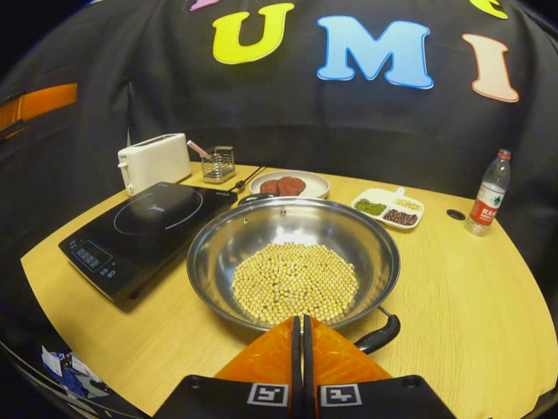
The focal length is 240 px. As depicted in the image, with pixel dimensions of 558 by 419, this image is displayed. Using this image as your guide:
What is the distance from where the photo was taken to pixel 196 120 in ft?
2.78

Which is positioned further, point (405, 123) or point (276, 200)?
point (405, 123)

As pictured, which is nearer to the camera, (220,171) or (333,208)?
(333,208)

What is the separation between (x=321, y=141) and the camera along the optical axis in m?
0.74

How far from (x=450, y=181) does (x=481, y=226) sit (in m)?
0.28

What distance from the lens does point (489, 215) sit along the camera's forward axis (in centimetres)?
36.1

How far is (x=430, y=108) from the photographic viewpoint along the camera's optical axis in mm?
532

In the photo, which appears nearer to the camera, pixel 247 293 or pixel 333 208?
pixel 247 293

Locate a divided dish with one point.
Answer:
(390, 208)

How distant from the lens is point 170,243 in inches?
13.46

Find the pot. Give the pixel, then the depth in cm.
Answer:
[294, 261], 34.7 cm

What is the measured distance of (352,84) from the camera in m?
0.60

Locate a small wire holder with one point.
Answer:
[218, 165]

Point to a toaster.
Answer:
[154, 161]

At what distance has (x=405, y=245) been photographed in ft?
1.30

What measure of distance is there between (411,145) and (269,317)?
670mm

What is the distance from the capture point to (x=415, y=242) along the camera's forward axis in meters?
0.40

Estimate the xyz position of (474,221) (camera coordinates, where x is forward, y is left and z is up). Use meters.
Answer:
(0.397, -0.444, -0.025)

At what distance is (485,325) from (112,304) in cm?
55.5

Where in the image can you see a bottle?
[487,194]

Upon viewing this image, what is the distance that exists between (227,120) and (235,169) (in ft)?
0.80

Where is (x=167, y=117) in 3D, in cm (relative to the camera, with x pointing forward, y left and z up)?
(85.2, 48.5, 45.0)

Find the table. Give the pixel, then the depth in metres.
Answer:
(467,319), 0.210 metres
